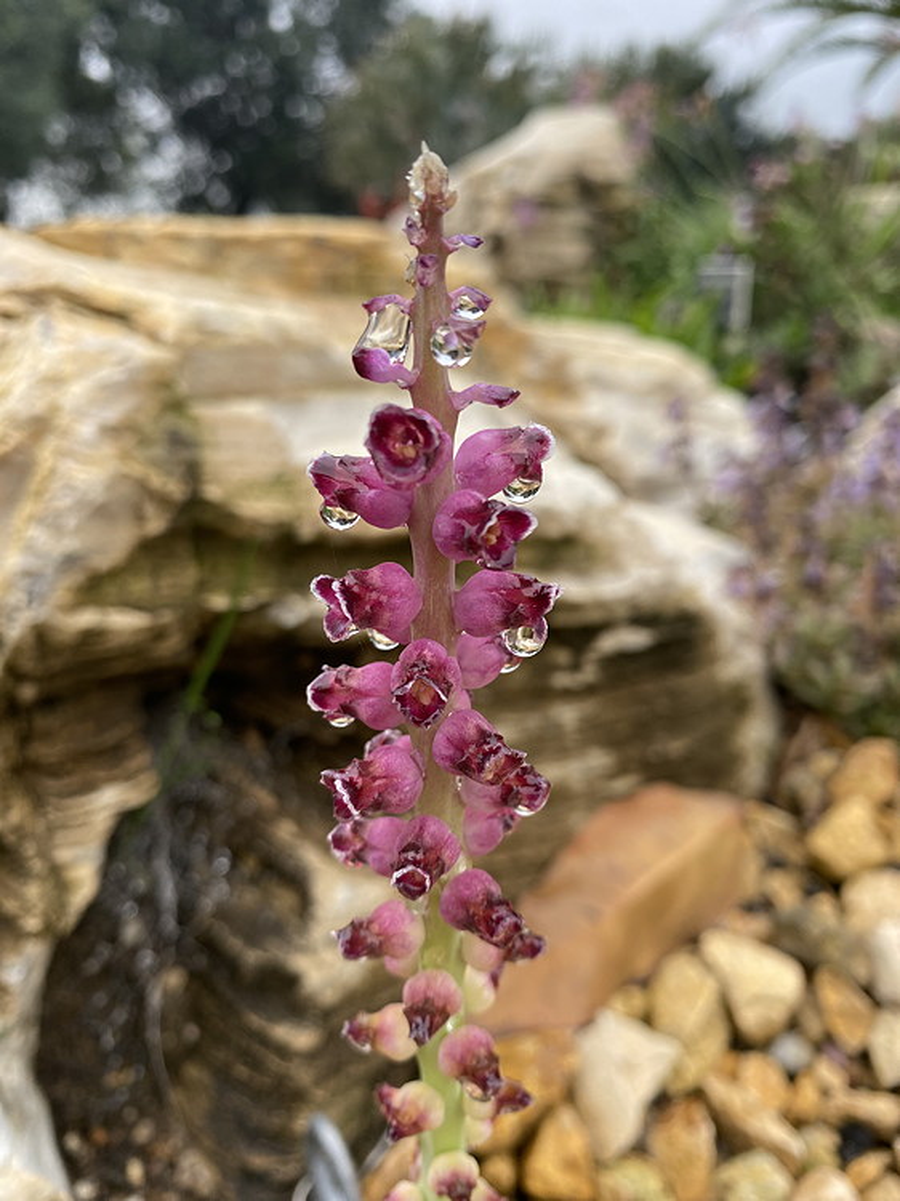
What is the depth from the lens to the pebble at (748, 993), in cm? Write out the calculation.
Edge pixels: (715, 928), (768, 1041)
Actual size across the view: about 3.9 cm
Size in the image = sqrt((768 - 715)^2 + (1041 - 928)^2) = 125 px
Focal length: about 880 px
Depth = focal length * actual size / size in the image = 880 * 3.9 / 125 = 27.5 cm
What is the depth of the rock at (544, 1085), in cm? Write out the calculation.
Edge pixels: (529, 1031), (510, 1150)
Actual size across the view: about 3.4 cm
Size in the image = sqrt((529 - 510)^2 + (1150 - 1031)^2) = 121 px
Depth = focal length * actual size / size in the image = 880 * 3.4 / 121 = 24.7 cm
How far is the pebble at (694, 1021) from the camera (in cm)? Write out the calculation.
Edge pixels: (668, 957), (701, 1080)
Actual size across the view: about 3.9 cm
Size in the image = sqrt((701 - 668)^2 + (1080 - 957)^2) = 127 px
Depth = focal length * actual size / size in the image = 880 * 3.9 / 127 = 27.0 cm
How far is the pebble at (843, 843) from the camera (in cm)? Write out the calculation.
Edge pixels: (807, 852), (883, 823)
Actual size across the view: about 3.4 cm
Size in the image = sqrt((883 - 807)^2 + (852 - 823)^2) = 81 px
Depth = focal length * actual size / size in the image = 880 * 3.4 / 81 = 36.9 cm
